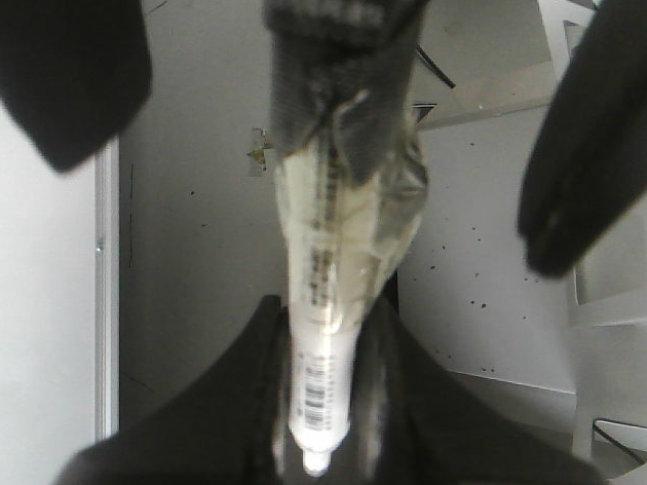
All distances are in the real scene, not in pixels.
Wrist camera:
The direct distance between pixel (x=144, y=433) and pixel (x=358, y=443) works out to 5.2 cm.
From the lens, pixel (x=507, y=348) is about 59.8 cm away.
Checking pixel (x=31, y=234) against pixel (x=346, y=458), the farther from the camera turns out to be pixel (x=31, y=234).
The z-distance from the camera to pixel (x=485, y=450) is 6.4 cm.
